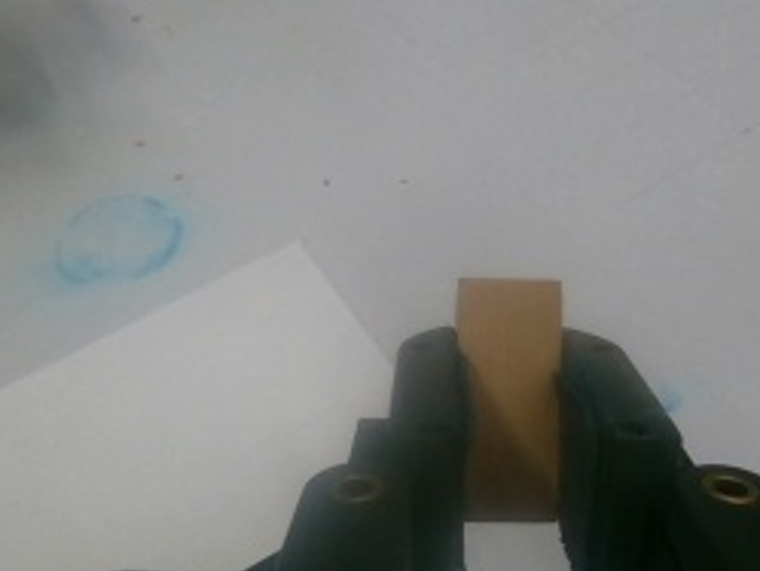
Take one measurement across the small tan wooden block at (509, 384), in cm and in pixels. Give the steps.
Physical span: about 3.7 cm
Edges: (509, 279), (509, 520)
Apparent span = 520 - 279 = 241 px
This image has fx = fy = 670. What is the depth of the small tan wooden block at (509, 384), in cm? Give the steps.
Depth = focal length * physical span / apparent span = 670 * 3.7 / 241 = 10.3 cm
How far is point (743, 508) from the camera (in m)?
0.07
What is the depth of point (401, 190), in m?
0.26
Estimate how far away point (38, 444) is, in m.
0.21
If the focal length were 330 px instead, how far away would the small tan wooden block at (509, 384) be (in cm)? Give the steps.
Depth = focal length * physical span / apparent span = 330 * 3.7 / 241 = 5.1 cm
